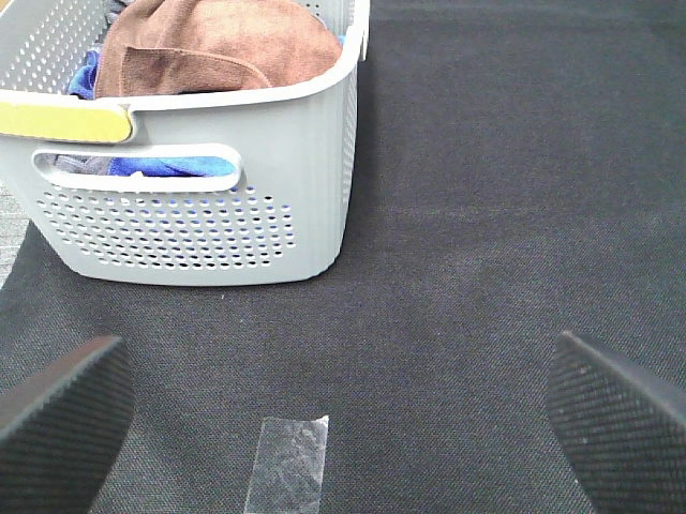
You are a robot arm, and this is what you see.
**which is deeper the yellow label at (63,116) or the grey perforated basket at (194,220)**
grey perforated basket

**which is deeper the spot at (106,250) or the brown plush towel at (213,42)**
brown plush towel at (213,42)

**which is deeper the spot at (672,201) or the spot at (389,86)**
spot at (389,86)

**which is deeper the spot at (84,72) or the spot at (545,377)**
spot at (84,72)

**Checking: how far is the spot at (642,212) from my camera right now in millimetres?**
463

